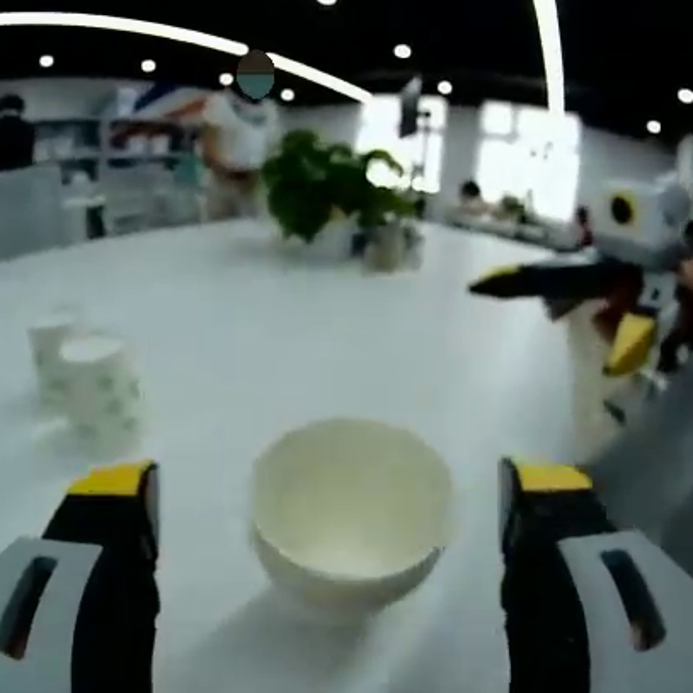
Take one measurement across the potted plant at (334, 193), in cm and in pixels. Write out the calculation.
Actual size ≈ 35.6 cm
Endpoints: (262, 175), (411, 213)
Size in the image = √((411 − 262)² + (213 − 175)²) = 154 px
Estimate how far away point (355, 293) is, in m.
0.644
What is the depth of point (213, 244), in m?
0.970
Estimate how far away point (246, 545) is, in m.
0.183
